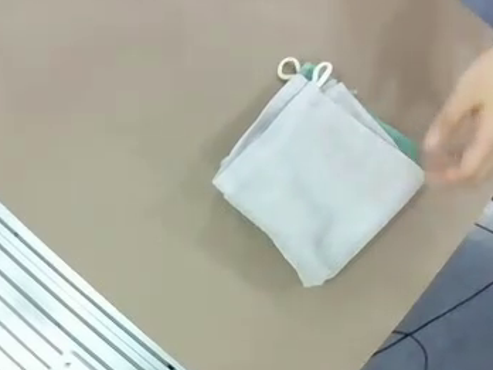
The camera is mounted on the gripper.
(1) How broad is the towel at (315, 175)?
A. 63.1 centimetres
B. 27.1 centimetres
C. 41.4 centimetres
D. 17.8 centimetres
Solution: D
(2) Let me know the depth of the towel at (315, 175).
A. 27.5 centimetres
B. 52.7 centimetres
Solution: B
